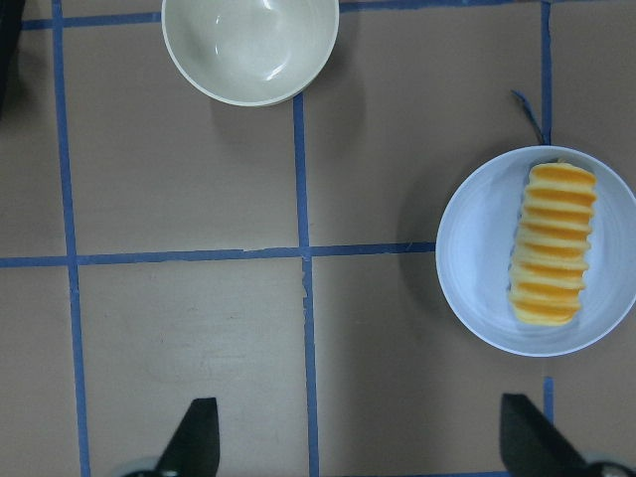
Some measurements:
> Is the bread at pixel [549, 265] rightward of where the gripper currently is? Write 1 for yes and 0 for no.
1
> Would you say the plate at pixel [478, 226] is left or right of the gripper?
From what I can see, right.
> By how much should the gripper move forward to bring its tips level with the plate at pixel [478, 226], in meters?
Approximately 0.304 meters.
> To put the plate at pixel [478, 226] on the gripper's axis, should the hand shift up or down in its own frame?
The gripper should go up.
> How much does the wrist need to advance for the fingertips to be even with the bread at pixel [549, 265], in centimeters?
Something like 25.7 centimeters.
